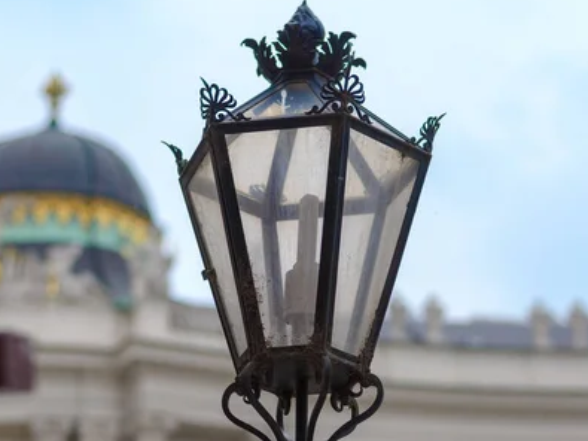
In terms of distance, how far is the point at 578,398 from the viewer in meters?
57.7

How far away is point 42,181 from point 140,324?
773 cm

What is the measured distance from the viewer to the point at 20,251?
6003 centimetres

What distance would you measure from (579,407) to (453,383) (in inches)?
113

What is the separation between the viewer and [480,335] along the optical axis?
6544 centimetres

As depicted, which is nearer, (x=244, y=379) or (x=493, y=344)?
(x=244, y=379)

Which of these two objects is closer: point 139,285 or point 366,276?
point 366,276

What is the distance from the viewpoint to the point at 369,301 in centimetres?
879

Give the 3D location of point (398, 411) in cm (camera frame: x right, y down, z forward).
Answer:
(224, 411, 5730)

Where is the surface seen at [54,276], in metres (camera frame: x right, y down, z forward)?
(-5.08, 1.18, 56.75)

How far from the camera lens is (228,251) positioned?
8.82 m

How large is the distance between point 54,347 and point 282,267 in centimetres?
4586

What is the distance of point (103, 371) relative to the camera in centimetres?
5466

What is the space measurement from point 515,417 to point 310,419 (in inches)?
1951

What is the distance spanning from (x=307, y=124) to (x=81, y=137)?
56100mm

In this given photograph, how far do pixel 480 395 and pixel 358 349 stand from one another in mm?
49062

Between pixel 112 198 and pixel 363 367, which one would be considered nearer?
pixel 363 367

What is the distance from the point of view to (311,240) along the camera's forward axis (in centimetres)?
869

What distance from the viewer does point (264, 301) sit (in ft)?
28.4

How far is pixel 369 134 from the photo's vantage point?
8970mm

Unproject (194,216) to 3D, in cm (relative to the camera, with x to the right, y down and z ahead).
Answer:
(-34, -1, 918)
